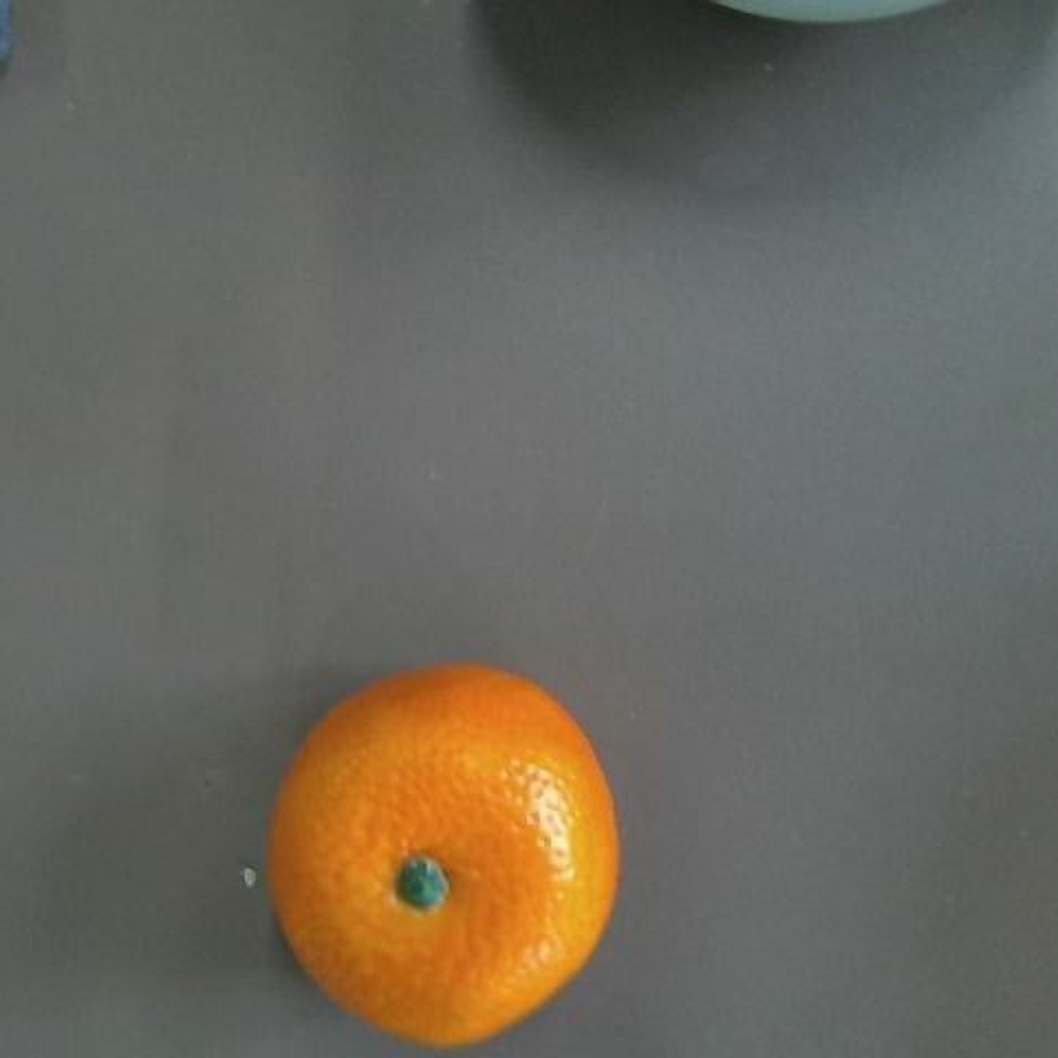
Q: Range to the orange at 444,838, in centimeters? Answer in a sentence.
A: Seen from the camera, the orange at 444,838 lies at a depth of 18.9 cm.
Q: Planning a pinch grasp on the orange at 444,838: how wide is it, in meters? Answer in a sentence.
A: The breadth of the orange at 444,838 is about 0.070 m.
